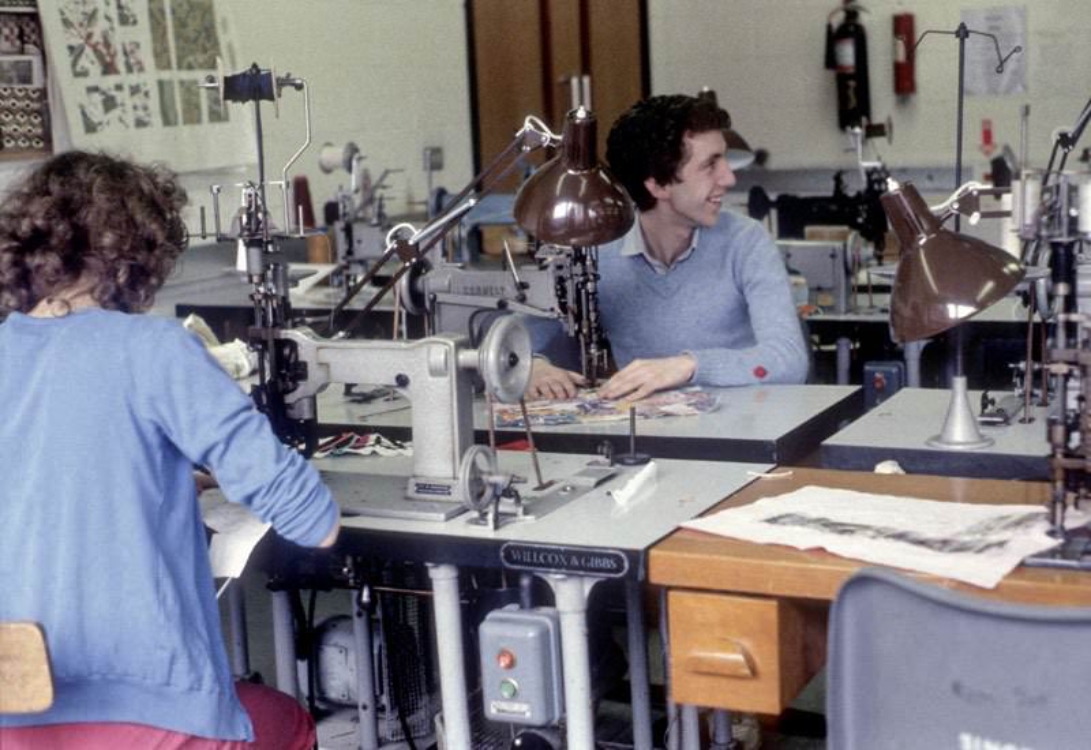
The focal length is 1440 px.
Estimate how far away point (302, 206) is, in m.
5.230
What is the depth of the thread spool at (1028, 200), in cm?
186.9
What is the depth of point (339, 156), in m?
4.820
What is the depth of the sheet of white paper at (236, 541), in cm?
193.8
